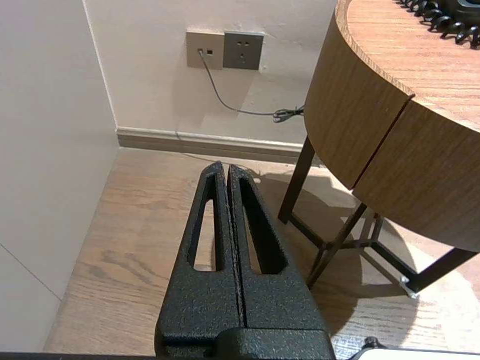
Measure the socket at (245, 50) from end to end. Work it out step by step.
Physical size ~ 8.4 cm
Opposite edges: (224, 49), (261, 51)
Apparent size = sqrt((261 - 224)**2 + (51 - 49)**2) = 37 px
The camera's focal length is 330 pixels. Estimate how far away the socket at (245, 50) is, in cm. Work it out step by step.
Depth = focal length * physical size / apparent size = 330 * 8.4 / 37 = 74.9 cm
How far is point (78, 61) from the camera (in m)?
0.69
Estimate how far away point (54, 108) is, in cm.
63.2
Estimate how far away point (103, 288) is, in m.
0.79
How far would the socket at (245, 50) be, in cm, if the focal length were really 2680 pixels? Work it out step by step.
Depth = focal length * physical size / apparent size = 2680 * 8.4 / 37 = 608.4 cm
